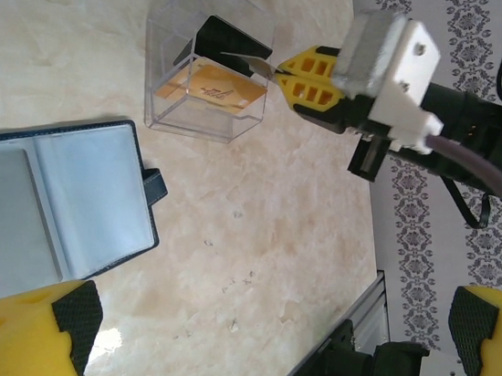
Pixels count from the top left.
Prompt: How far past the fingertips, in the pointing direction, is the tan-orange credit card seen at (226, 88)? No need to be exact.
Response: 25 cm

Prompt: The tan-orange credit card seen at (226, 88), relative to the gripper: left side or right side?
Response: left

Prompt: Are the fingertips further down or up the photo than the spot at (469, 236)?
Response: down

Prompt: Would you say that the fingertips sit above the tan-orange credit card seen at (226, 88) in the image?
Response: no

